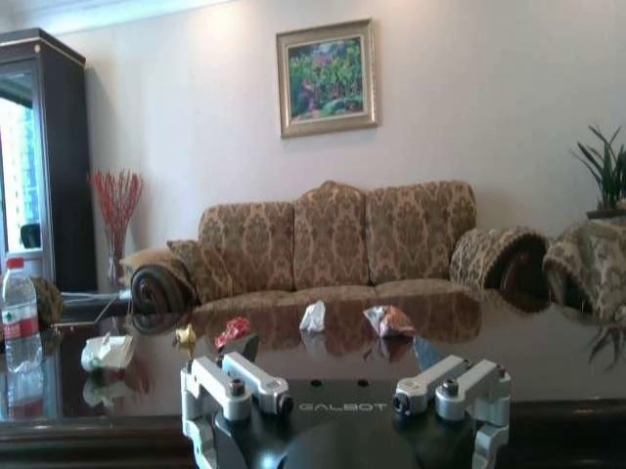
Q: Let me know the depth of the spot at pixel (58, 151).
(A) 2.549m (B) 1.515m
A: (A)
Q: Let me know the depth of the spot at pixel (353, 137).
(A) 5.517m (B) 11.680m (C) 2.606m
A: (C)
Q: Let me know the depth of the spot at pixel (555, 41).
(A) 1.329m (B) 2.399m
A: (B)
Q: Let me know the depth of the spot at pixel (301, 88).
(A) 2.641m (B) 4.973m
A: (A)
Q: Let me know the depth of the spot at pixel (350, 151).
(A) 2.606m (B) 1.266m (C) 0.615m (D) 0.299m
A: (A)
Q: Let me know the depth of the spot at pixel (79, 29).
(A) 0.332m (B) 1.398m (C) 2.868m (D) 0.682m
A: (C)
